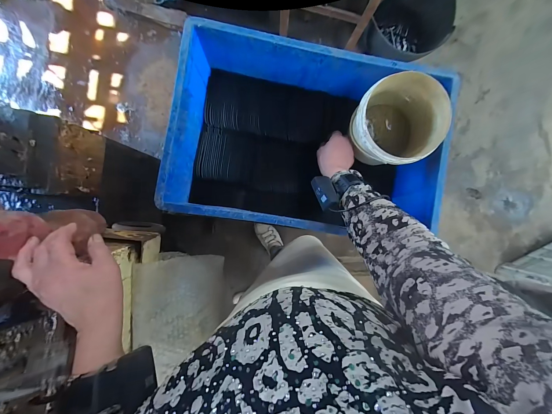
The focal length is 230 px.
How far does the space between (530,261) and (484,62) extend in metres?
1.147

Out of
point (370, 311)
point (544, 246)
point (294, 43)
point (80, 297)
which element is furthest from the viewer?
point (544, 246)

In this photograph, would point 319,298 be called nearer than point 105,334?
Yes

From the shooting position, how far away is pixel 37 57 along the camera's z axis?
114.7cm

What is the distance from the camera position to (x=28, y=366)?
0.419m

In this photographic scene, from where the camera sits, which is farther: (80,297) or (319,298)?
(80,297)

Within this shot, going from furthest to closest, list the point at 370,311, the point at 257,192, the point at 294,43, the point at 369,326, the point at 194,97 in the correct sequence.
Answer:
1. the point at 257,192
2. the point at 194,97
3. the point at 294,43
4. the point at 370,311
5. the point at 369,326

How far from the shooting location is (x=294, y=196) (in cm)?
58.3

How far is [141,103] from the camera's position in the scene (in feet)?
3.913

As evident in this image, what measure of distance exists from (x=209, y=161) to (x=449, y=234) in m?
1.457

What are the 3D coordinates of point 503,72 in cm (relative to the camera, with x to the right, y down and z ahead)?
(122.4, -72.8, 126.3)

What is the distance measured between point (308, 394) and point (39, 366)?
573 millimetres

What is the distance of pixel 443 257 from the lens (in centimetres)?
22.7

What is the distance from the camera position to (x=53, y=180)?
1.617 ft

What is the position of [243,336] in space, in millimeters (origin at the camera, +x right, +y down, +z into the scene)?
(-25, 103, 185)

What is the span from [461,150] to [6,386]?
1.911m

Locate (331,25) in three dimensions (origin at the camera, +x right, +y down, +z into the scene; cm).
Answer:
(27.6, -90.3, 116.2)

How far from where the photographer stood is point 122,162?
2.548ft

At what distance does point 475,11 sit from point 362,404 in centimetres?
196.1

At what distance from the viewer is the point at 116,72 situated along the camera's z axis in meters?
1.168

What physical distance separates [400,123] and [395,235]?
36.2 cm

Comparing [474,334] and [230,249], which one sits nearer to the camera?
[474,334]

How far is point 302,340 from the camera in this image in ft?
0.552
